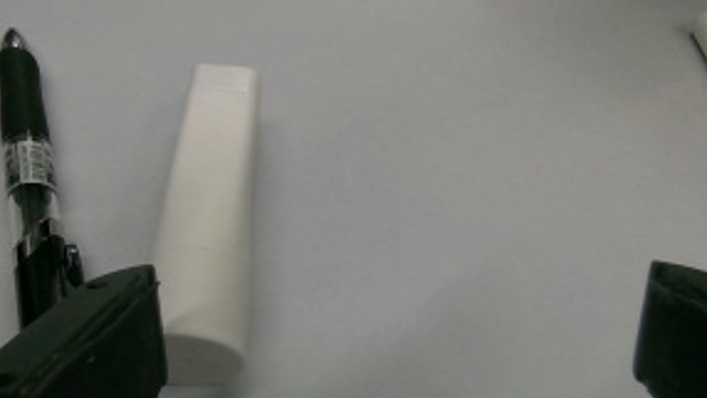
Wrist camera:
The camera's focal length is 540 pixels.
**What gripper opening do I need for the white cap-like tube @ (x=203, y=231)? (Unit: millimeters) Leave out the unit.**
20

**what depth is the black pen @ (x=48, y=258) at
(Unit: millimeters) Leave out the unit.**
126

**Depth to the white cap-like tube @ (x=203, y=231), please. (Unit: millimeters) Leave out the unit.**
122

